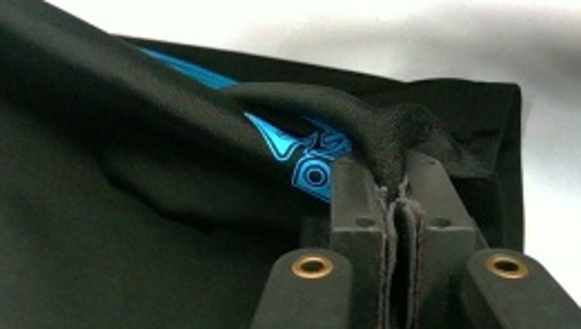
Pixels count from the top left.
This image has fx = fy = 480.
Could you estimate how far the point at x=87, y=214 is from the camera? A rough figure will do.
204 mm

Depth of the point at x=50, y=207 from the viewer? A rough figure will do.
207 mm

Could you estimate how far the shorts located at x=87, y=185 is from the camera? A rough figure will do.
210 mm

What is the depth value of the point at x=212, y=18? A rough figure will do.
271 mm

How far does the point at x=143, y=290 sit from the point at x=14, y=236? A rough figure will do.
60 mm

